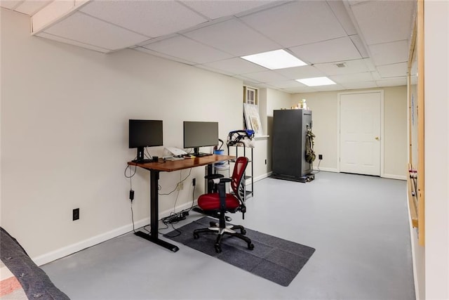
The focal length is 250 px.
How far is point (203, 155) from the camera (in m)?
3.950
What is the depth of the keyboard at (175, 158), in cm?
346.3
